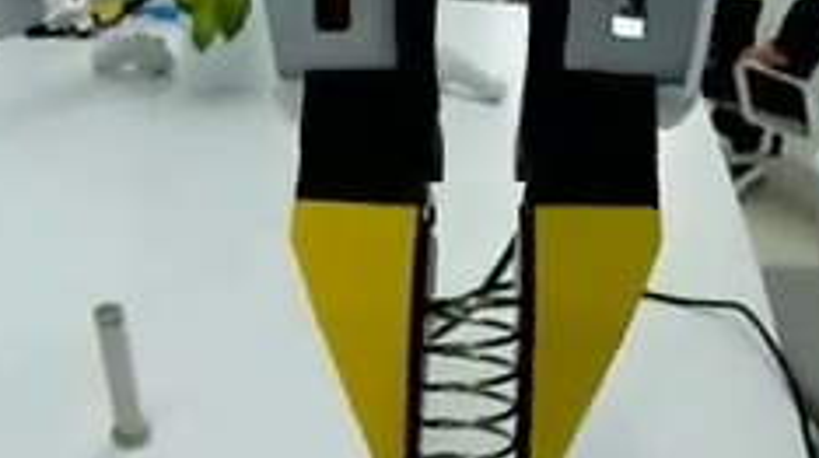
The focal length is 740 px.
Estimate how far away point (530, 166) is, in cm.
11.6
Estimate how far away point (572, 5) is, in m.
0.119
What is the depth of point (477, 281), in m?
0.407
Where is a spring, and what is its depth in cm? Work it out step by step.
Pixel: (484, 435)
Endpoints: (423, 423), (517, 425)
Span in pixels = √((517 − 423)² + (425 − 423)²) = 94 px
True span ≈ 1.5 cm
Depth = focal length × true span ÷ span in pixels = 740 × 1.5 ÷ 94 = 11.8 cm
